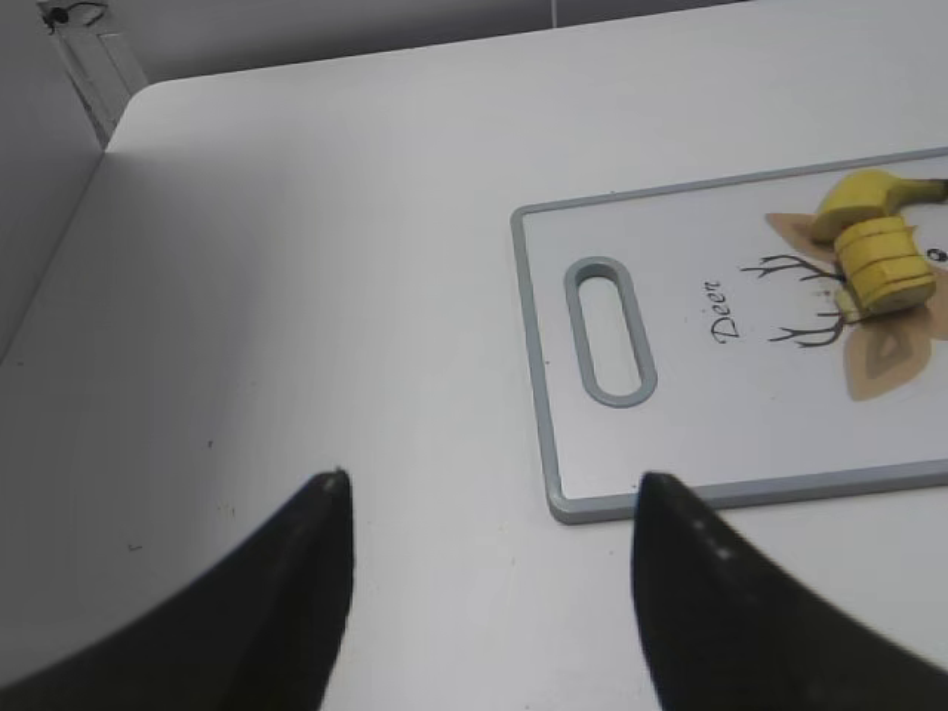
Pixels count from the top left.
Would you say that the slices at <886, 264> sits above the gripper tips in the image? Yes.
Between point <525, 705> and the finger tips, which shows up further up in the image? The finger tips.
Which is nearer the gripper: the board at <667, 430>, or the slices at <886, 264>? The board.
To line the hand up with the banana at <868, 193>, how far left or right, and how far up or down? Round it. Right by 9 in, up by 0 in.
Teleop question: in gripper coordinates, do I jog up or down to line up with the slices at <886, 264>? Down.
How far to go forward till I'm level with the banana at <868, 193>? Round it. 13 in.
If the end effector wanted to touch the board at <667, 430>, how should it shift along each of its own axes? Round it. Right by 4 in, down by 4 in, forward by 9 in.
